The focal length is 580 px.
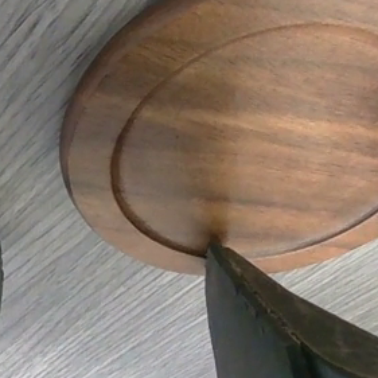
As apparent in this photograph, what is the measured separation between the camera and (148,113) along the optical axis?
0.116m

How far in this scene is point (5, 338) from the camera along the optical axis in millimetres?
187

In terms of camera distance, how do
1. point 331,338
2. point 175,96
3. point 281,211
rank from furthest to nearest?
point 281,211 > point 175,96 > point 331,338

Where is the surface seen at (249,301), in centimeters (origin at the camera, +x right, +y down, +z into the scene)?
(1.0, 1.9, 10.3)

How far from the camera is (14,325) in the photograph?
0.594 feet

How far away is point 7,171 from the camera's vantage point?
0.130 metres

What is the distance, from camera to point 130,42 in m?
0.103

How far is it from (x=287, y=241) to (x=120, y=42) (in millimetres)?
75

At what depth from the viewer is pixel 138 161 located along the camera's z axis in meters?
0.126

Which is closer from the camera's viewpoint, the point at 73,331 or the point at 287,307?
the point at 287,307

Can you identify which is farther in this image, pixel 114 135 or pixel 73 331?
pixel 73 331

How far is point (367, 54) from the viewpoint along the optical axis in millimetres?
113

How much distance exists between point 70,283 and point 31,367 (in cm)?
5.7

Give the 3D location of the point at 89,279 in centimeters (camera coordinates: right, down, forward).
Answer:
(-2.9, 2.6, 16.7)

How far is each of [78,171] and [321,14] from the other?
0.188 ft

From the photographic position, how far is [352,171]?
0.138 m

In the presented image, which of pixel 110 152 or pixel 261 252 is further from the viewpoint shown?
pixel 261 252

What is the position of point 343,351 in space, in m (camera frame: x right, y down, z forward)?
(0.020, 0.021, 0.079)

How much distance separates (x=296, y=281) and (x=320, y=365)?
0.113 metres

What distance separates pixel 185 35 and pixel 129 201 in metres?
0.046

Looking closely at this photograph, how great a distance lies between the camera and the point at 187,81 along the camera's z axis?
11.2cm

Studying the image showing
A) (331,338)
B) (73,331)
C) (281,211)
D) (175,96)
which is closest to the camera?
(331,338)
